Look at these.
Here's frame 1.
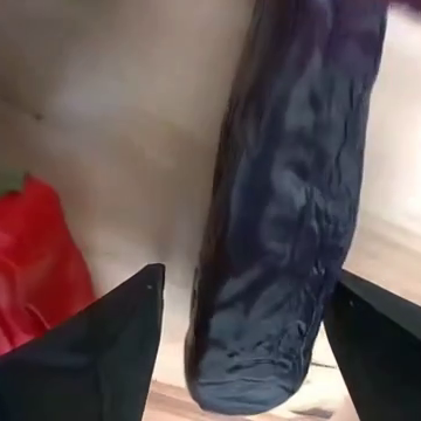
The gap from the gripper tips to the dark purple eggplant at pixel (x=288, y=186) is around 4 cm.
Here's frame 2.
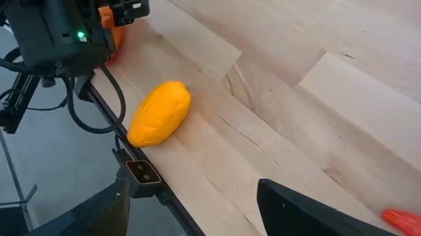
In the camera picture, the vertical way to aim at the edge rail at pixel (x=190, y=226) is down.
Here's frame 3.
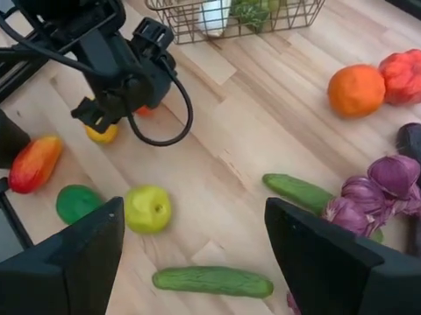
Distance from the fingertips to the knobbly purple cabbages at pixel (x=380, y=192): 33 cm.
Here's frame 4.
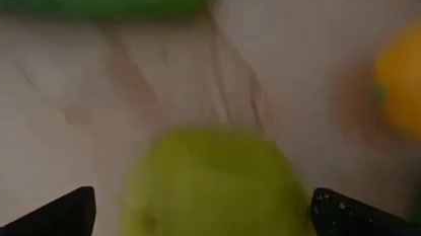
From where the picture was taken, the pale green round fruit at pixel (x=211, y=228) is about 11 cm away.
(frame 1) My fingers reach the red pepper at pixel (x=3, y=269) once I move 6 cm to the left, 1 cm up and 2 cm back.
